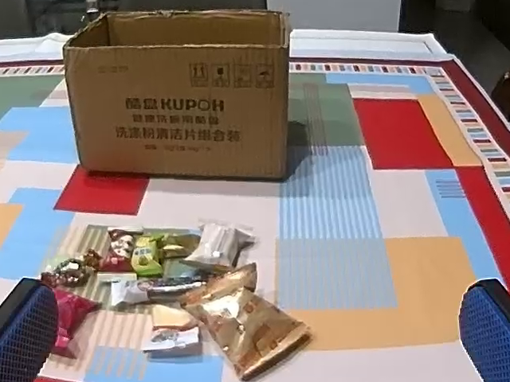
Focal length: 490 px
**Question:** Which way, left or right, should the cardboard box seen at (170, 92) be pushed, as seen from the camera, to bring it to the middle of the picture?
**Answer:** right

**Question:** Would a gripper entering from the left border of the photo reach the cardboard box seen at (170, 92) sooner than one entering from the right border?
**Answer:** yes

